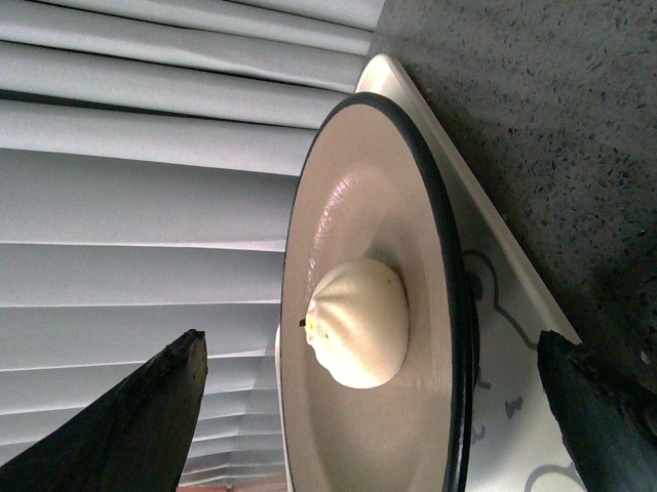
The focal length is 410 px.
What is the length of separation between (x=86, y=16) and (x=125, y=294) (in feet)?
1.018

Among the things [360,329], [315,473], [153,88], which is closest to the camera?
[360,329]

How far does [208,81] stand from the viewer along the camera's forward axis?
1.028 feet

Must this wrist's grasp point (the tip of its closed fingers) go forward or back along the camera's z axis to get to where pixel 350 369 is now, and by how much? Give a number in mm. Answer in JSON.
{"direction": "forward", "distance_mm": 67}

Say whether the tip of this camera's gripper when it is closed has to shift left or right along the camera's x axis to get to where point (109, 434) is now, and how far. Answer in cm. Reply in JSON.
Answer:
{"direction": "left", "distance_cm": 4.2}

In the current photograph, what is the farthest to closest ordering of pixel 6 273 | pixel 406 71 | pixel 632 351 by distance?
pixel 6 273
pixel 406 71
pixel 632 351

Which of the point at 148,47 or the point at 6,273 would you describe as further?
the point at 6,273

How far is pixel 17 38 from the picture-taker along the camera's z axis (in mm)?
272

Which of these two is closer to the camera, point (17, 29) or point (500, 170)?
point (500, 170)

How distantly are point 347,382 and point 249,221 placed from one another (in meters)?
0.292

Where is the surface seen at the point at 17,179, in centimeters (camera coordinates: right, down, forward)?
(-27.3, -6.3, 35.5)

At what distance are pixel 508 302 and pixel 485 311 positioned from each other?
0.014 m

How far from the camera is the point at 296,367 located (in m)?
0.289

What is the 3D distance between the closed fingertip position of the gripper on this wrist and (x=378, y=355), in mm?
68

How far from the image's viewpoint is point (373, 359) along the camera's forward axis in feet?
0.539

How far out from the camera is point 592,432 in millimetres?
80

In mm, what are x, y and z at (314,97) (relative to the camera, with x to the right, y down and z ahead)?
(-12, -128, 339)

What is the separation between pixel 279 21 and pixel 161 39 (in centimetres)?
8.4

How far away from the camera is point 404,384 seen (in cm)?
17.6

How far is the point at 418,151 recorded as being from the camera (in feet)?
0.421

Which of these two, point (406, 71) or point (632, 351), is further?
point (406, 71)

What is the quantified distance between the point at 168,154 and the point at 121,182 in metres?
0.074

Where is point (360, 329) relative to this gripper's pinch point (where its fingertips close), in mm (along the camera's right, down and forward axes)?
(5, 9, 64)

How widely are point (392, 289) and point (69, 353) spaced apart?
572mm

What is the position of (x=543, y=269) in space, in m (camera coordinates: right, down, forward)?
(0.074, 0.006, 0.140)

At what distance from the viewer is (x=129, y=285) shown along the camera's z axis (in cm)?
48.4

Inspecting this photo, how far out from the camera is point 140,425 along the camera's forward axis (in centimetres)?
7.1
